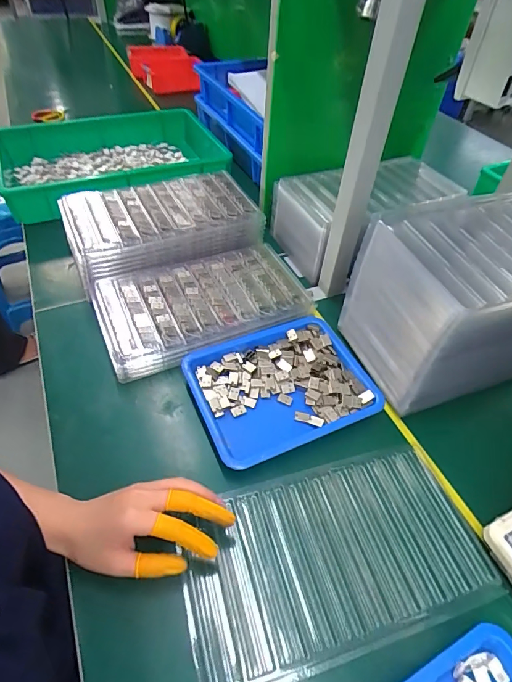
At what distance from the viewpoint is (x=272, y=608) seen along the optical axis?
14.57 inches

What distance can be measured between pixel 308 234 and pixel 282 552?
469 mm

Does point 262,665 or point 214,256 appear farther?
point 214,256

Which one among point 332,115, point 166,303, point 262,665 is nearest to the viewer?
point 262,665

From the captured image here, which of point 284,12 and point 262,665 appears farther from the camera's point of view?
point 284,12

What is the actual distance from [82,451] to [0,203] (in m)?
1.25

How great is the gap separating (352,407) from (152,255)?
0.37 metres

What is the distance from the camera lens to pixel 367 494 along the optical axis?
445 mm

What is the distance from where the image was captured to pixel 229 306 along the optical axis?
1.940 ft

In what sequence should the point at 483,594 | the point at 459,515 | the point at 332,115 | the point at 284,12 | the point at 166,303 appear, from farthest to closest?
1. the point at 332,115
2. the point at 284,12
3. the point at 166,303
4. the point at 459,515
5. the point at 483,594

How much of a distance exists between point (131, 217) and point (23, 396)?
3.553ft

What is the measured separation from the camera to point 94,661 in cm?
33.3

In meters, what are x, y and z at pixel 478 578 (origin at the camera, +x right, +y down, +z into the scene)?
(0.215, 0.230, 0.389)

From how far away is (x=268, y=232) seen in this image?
784mm

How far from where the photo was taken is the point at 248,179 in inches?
38.49

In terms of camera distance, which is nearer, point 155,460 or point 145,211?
point 155,460

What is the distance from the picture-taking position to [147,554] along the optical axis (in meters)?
0.35

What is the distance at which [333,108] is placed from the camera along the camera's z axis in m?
0.92

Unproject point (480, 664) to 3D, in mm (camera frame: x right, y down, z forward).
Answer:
(192, 276, 343)

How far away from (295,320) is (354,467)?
22.1 cm

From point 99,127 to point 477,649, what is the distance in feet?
3.75

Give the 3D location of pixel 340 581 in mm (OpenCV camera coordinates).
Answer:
(81, 231, 387)

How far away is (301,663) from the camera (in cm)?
34.2
